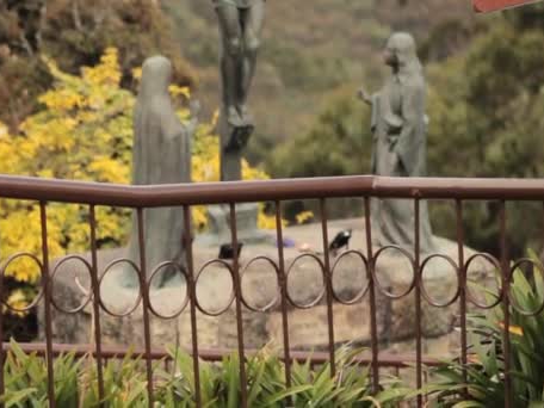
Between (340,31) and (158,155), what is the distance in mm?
21690

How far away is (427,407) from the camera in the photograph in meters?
5.44

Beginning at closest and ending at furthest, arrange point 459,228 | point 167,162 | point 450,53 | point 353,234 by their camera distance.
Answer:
point 459,228, point 167,162, point 353,234, point 450,53

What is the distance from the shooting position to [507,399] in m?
5.13

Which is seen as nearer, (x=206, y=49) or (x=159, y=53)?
(x=159, y=53)

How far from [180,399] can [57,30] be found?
11.5 meters

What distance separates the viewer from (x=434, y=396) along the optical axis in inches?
221

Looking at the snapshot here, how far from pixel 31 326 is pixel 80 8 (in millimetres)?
4506

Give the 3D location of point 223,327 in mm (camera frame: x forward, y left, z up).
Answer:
(10958, 352, -900)

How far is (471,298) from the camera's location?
516 centimetres

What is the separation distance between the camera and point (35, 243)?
1200cm

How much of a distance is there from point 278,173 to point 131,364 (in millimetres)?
16043

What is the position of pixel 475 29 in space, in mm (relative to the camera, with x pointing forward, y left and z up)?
(23565, -3182, 2735)

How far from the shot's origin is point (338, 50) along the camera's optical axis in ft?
102

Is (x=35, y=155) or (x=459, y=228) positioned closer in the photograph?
(x=459, y=228)

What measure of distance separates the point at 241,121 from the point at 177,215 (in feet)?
4.80

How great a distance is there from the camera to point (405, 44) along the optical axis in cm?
1207

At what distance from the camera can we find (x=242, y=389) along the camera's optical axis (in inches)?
203

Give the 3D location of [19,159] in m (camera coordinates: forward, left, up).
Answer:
(12.91, 2.17, 0.38)

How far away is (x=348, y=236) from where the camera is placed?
10.8 m

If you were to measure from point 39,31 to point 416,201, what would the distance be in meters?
12.0

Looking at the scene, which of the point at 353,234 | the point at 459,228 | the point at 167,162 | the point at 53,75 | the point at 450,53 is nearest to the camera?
the point at 459,228
